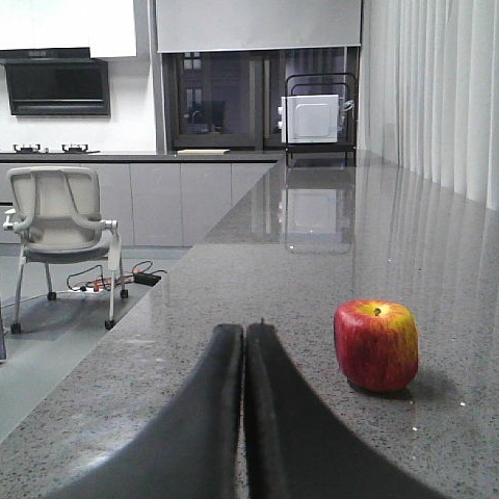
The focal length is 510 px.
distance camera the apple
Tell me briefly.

Maybe 0.396 m.

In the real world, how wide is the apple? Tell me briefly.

Around 0.063 m across.

